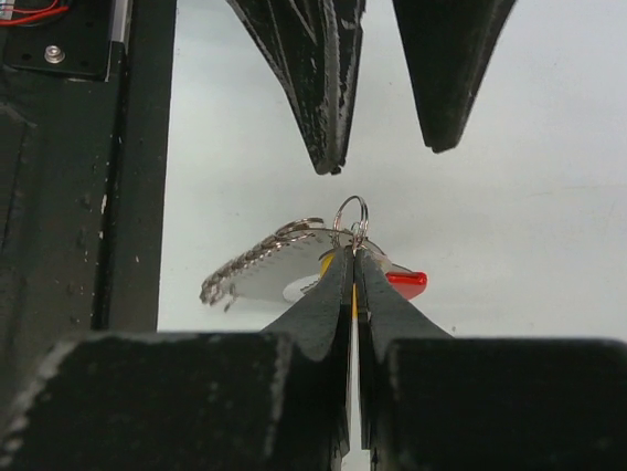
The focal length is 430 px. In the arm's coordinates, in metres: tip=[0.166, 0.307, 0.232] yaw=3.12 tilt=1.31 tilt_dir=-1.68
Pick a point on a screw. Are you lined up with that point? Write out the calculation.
Screw: at (55, 55)
Where the gripper would land if lowered vertically: (266, 332)
Gap right in the image ≈ -0.191 m
Gap up in the image ≈ 0.207 m
Image right, in the arm's axes = (cos(yaw), sin(yaw)) = (cos(3.12), sin(3.12)) = (-1.000, 0.022)
Image up, in the arm's axes = (-sin(yaw), cos(yaw)) = (-0.022, -1.000)
Move = gap right × image right + gap up × image up = -0.191 × (-1.000, 0.022) + 0.207 × (-0.022, -1.000) = (0.186, -0.211) m
Target = tip + move = (0.166, 0.307) + (0.186, -0.211) = (0.352, 0.096) m
Distance to move = √(0.186² + (-0.211)²) = 0.281 m
Lined up (within 0.02 m)? 0.281 ≥ 0.02, so no
